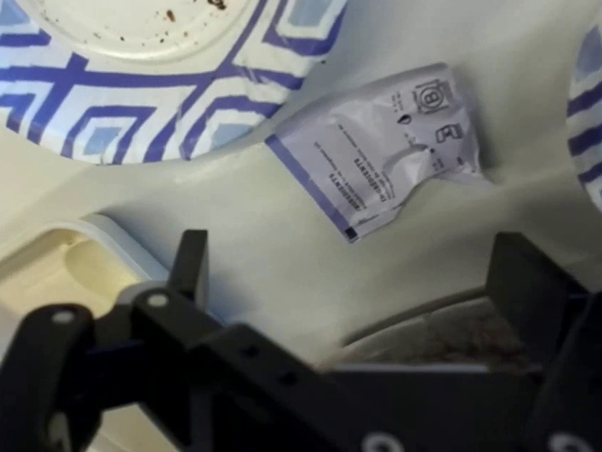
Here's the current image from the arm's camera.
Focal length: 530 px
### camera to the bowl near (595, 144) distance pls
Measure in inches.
The camera is 6.5 in from the bowl near (595, 144).

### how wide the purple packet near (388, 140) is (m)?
It measures about 0.074 m.

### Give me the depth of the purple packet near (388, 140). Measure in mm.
208 mm or so.

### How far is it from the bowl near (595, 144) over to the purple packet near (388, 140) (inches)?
Best guess: 2.7 in.

